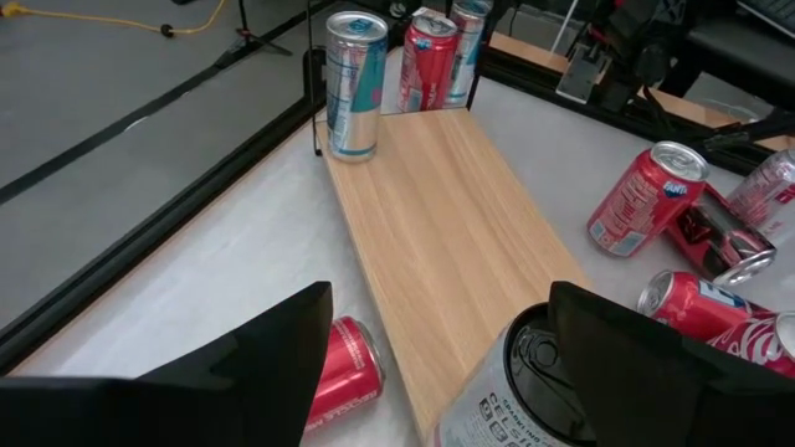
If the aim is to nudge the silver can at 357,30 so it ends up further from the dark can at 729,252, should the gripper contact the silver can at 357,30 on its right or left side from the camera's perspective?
right

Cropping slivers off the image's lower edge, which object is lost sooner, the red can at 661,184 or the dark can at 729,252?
the dark can

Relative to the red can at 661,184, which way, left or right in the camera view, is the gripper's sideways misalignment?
left

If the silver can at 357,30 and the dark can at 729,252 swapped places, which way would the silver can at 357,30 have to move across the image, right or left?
right

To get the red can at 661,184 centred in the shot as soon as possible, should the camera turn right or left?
right

